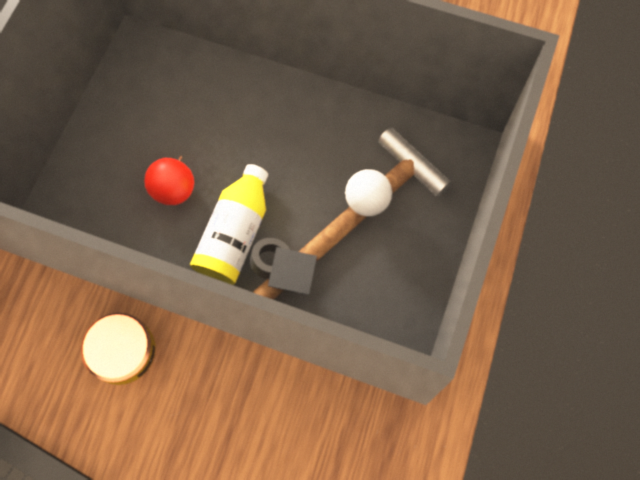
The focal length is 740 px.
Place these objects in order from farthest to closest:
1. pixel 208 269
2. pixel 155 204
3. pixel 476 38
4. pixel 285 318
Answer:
1. pixel 155 204
2. pixel 208 269
3. pixel 476 38
4. pixel 285 318

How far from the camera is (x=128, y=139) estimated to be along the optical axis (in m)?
1.021

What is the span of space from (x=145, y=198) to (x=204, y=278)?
0.305 meters

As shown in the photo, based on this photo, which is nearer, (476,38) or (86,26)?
(476,38)

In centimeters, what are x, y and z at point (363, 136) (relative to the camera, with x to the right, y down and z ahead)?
(6.0, -14.3, 101.6)

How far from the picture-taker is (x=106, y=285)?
93.4 centimetres

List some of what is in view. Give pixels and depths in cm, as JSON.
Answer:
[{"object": "can", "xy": [118, 348], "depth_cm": 89.3}, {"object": "ball", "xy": [368, 193], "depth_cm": 90.1}]

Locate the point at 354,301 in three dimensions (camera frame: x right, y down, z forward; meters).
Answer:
(0.044, 0.078, 0.940)

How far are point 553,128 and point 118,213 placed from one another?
1.149 m

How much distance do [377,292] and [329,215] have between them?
0.401 feet

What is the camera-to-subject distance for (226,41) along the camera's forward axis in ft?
3.459

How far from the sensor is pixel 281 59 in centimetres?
104.6

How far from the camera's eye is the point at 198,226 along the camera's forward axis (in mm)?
977

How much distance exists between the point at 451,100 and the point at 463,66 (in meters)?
0.084

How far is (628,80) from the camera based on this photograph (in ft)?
5.873

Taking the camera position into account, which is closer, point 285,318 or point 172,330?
point 285,318

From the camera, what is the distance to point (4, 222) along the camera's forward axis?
30.83 inches

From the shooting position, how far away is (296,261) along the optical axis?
0.904m
